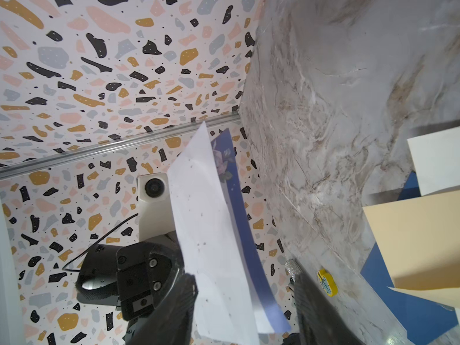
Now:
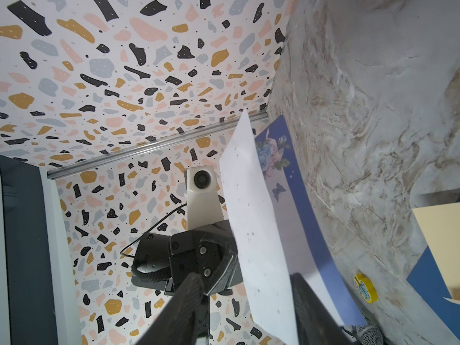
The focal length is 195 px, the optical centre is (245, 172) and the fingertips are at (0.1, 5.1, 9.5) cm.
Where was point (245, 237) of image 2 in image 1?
[194, 248]
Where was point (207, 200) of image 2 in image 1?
[161, 209]
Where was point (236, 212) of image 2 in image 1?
[185, 223]
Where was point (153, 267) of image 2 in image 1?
[102, 282]
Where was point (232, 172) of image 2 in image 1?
[183, 183]
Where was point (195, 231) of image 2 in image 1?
[145, 243]
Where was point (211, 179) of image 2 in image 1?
[165, 187]
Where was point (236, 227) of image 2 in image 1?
[184, 238]
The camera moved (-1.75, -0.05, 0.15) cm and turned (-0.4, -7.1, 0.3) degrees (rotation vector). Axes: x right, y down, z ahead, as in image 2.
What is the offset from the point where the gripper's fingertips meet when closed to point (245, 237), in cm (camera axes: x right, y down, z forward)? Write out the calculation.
Same point in image 1: (194, 248)
Lens distortion: small
Corrected for the turn = (194, 248) rotated by (0.4, 7.1, -0.3) degrees = (220, 245)
Shift in x = 220 - 245 = -25 px
Pixels from centre = 220 - 245 = -25 px
Depth = (focal length × move right - pixels from centre × move ahead) / shift = (195 × (-1.75) - (-25) × 0.15) / (-25) = (-341.25 - (-3.75)) / (-25) = -337.5 / (-25) = 13.5 cm
Right of the camera ≈ 0.0 cm
Down from the camera ≈ 4.2 cm
Offset = (right, down, depth) - fingertips = (0.0, 4.2, 13.5) - (0.1, 5.1, 9.5) = (-0.1, -0.9, 4.0) cm
Between the fingers? no
